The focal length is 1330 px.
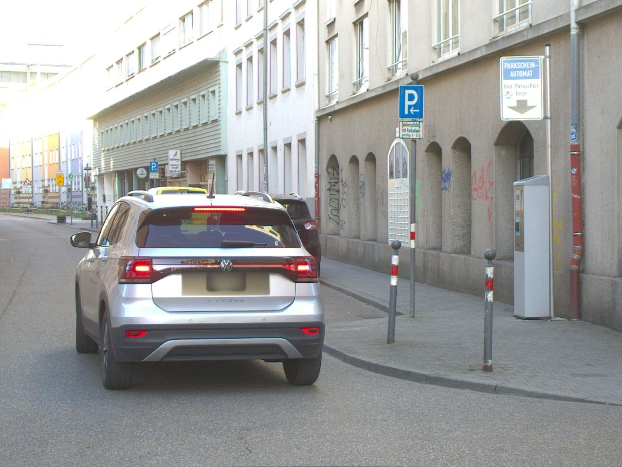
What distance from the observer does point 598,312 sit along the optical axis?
50.1 ft

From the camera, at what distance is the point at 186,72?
5456cm

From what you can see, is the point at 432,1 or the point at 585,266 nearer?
the point at 585,266

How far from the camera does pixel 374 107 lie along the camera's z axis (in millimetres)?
27658

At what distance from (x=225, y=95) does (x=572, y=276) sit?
113ft

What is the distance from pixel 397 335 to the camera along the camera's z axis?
14.1 meters

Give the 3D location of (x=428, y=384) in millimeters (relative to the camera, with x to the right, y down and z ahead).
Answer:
(973, 1239, 11046)

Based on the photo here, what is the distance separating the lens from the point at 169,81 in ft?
192

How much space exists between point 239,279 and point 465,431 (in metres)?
2.29

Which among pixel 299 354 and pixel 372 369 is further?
pixel 372 369

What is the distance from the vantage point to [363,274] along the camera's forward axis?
24.8 metres

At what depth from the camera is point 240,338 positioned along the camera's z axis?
994 cm

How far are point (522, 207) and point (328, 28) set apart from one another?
15.0m

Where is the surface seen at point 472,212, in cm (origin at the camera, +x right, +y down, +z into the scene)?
(254, -33, 2101)

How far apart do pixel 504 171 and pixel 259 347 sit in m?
9.49

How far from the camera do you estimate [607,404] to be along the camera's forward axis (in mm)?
10038

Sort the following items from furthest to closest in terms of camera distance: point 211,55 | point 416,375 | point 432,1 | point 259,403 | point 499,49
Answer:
point 211,55 → point 432,1 → point 499,49 → point 416,375 → point 259,403

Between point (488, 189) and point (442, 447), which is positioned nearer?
point (442, 447)

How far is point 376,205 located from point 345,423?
1917cm

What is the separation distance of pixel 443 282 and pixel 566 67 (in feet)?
21.2

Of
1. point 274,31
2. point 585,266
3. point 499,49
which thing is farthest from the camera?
point 274,31

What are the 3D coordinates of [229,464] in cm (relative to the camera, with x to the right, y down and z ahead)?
(-46, 129, 747)

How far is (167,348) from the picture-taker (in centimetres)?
989
